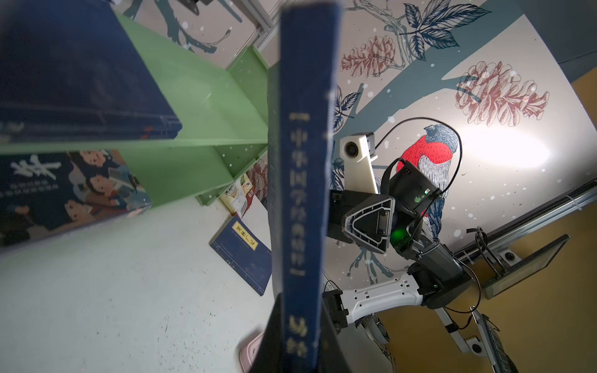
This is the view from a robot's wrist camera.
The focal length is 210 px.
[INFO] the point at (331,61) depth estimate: 39 mm
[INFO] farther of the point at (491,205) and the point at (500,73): the point at (491,205)
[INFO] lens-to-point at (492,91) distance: 608 mm
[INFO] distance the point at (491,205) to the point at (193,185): 890 mm
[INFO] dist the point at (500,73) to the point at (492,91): 46 mm
